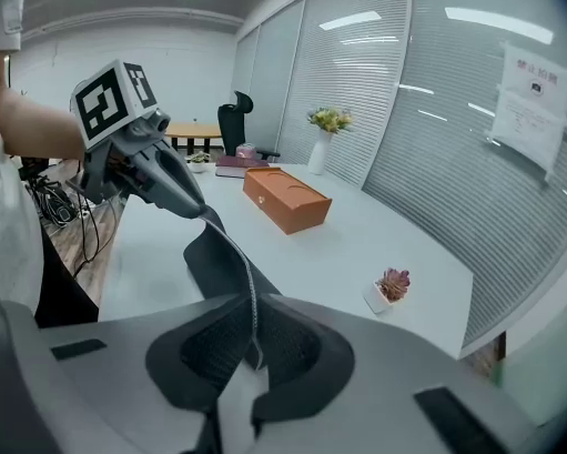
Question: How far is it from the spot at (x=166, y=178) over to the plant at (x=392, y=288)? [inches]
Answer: approx. 14.4 in

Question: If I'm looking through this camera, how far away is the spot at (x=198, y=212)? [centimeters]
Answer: approx. 18.4 cm

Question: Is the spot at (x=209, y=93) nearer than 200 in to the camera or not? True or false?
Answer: true

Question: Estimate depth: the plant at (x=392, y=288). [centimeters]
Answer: approx. 26.0 cm

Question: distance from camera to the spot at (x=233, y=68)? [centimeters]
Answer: approx. 231.8 cm

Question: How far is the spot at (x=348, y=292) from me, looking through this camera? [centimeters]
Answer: approx. 31.1 cm

